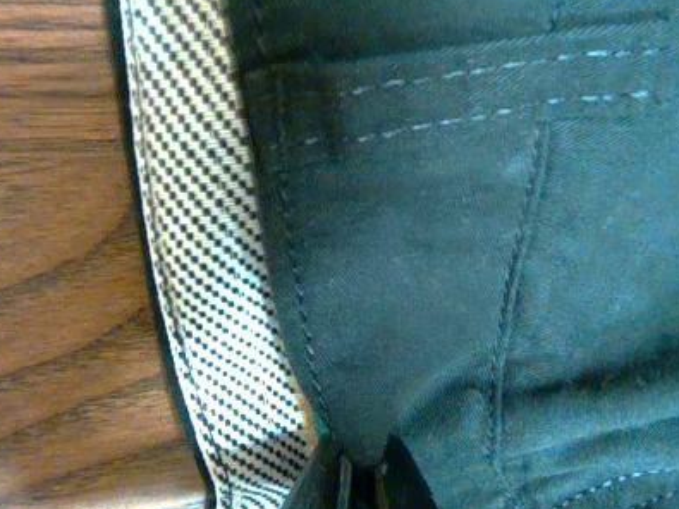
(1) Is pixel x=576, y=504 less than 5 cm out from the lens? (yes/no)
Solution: No
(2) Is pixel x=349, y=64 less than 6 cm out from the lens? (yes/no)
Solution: No
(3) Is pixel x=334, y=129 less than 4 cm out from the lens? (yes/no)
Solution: No
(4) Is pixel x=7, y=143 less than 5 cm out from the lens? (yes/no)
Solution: No
